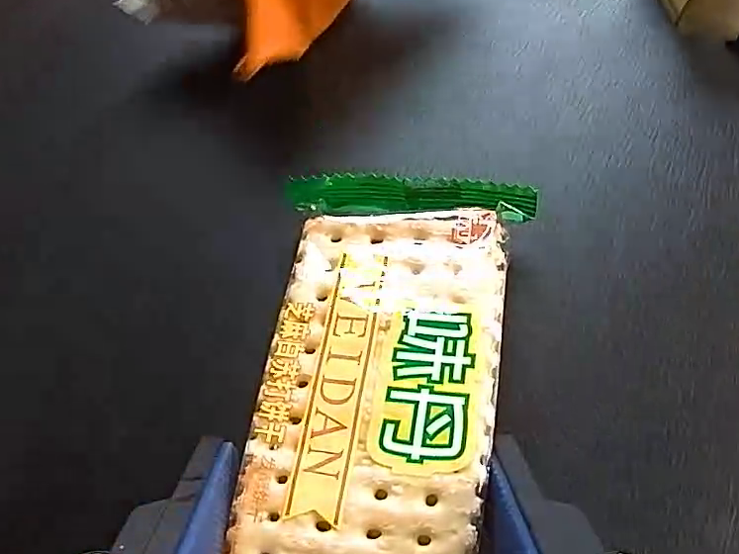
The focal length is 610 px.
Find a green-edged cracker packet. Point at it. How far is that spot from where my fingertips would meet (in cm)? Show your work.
Where the fingertips would meet: pixel (358, 458), depth ≈ 12.9 cm
Green-edged cracker packet: pixel (369, 447), depth ≈ 11.1 cm
Ahead = object depth - fingertip depth = 11.1 - 12.9 = -1.8 cm
Right of the fingertips ≈ 0.2 cm
Down from the fingertips ≈ -0.7 cm
Distance = √(ahead² + right² + down²) = √((-1.8)² + 0.2² + (-0.7)²) = 1.9 cm
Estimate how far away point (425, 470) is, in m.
0.107
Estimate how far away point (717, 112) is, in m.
0.161
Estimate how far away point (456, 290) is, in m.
0.126
